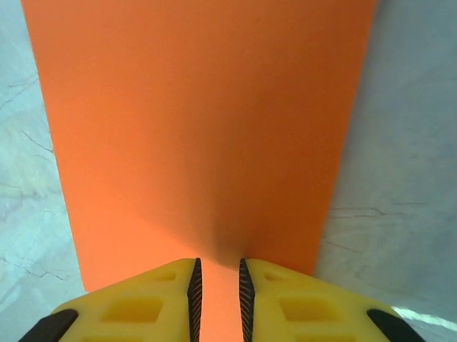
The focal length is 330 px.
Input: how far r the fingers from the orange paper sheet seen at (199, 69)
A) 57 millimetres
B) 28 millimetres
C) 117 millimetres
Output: A
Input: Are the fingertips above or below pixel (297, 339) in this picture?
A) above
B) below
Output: A
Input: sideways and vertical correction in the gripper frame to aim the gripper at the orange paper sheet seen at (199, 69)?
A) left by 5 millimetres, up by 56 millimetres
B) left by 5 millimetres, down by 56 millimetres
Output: A
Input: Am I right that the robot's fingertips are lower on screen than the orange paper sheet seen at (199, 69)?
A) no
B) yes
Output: B
